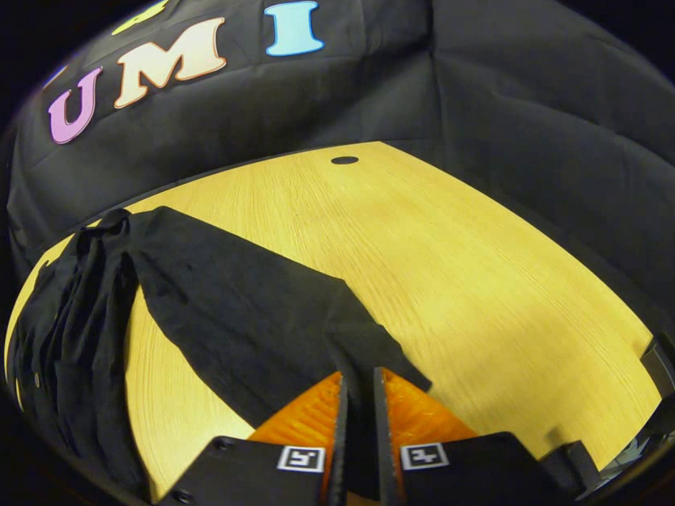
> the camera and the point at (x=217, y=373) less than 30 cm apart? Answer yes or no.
yes
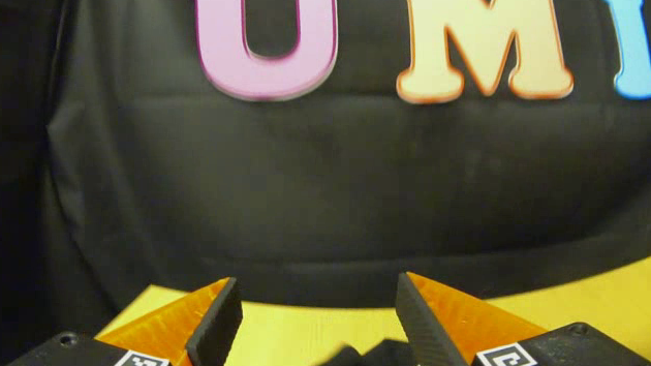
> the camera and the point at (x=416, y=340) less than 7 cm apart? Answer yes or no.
no
